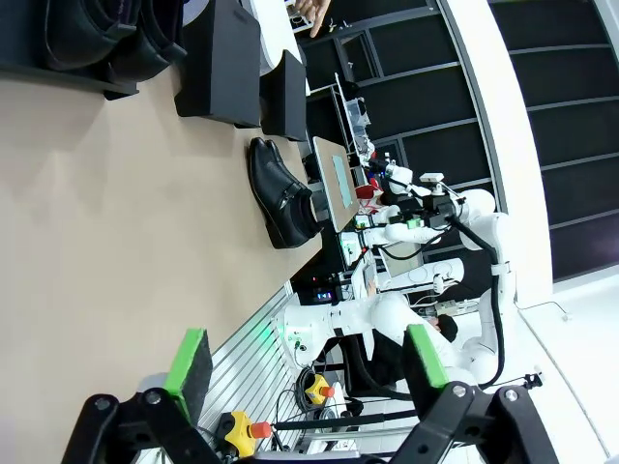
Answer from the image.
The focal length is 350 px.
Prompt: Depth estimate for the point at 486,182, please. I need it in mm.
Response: 4252 mm

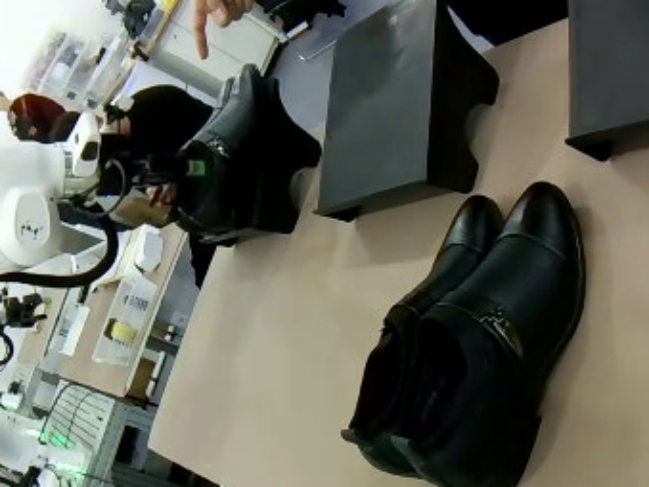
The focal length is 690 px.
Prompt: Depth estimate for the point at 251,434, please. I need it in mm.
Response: 885 mm

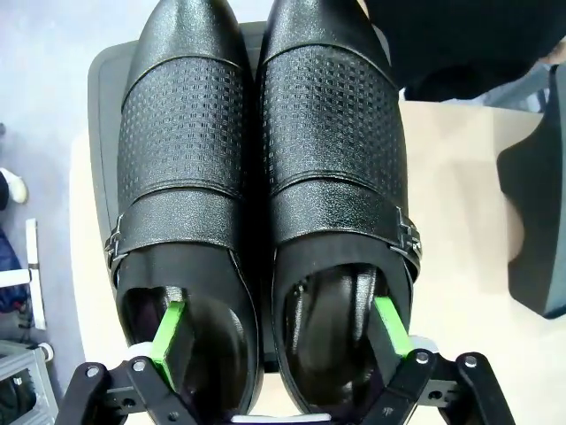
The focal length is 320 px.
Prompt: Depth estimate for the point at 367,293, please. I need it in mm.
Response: 121 mm

